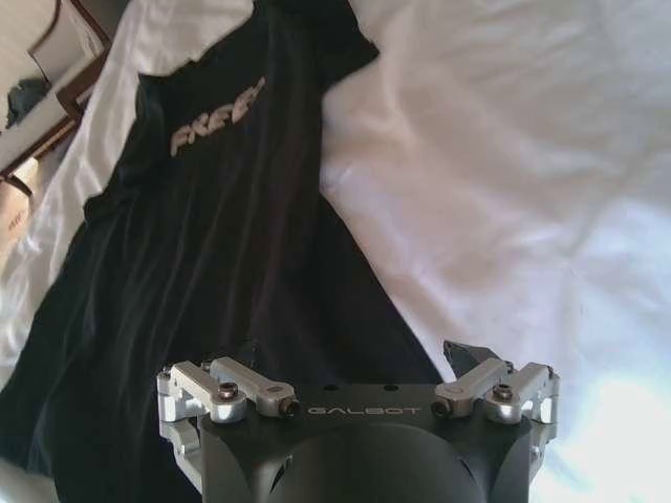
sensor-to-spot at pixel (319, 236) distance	34.1 cm.
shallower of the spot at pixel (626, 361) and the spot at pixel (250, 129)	The spot at pixel (626, 361).
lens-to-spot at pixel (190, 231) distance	44.3 cm.
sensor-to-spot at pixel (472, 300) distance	25.2 cm.
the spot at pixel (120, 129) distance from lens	77.0 cm.
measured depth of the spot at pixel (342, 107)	40.5 cm.
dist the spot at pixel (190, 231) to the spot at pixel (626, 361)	39.2 cm.
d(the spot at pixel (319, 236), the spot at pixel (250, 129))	20.4 cm.
